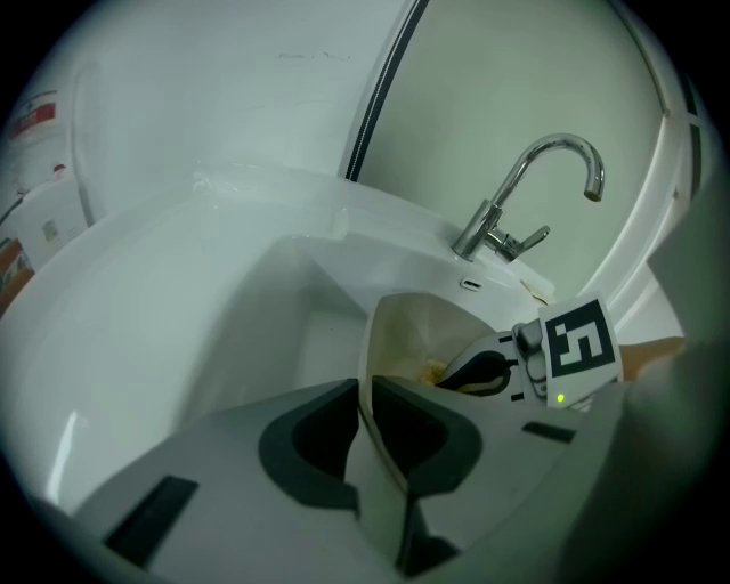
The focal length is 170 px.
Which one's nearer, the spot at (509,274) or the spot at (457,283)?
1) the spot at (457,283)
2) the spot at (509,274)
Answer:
1) the spot at (457,283)
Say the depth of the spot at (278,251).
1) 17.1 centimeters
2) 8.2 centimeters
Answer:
1) 17.1 centimeters
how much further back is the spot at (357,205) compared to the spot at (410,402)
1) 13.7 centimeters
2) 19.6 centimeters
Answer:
2) 19.6 centimeters
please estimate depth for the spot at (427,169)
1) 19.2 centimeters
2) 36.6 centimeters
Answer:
2) 36.6 centimeters
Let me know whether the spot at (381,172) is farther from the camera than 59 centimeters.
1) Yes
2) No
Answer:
2) No
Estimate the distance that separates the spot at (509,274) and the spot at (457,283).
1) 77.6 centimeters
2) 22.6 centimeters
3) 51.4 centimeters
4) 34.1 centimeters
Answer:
2) 22.6 centimeters
